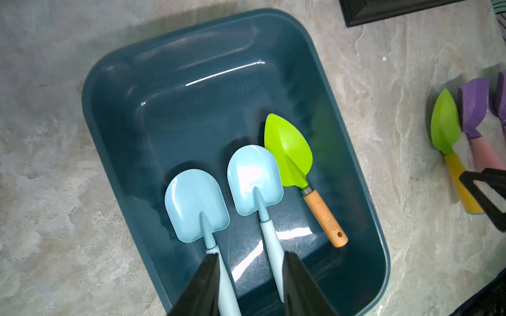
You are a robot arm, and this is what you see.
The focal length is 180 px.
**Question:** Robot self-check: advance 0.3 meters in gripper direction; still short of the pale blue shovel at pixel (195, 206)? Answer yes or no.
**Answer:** No.

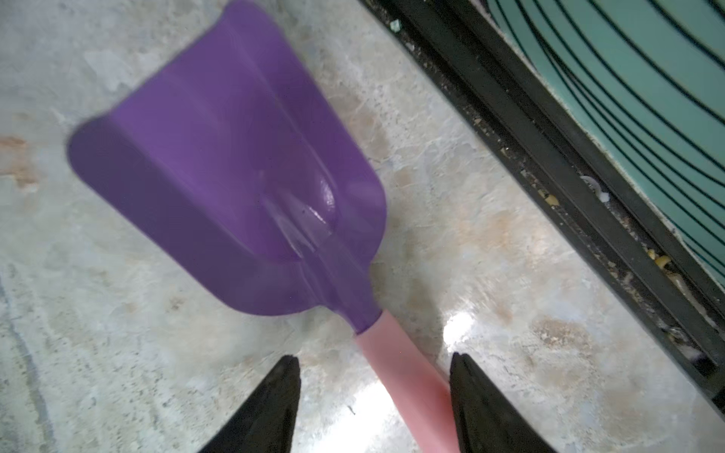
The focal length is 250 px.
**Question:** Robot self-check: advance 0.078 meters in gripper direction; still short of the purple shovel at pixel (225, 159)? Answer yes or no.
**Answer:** No.

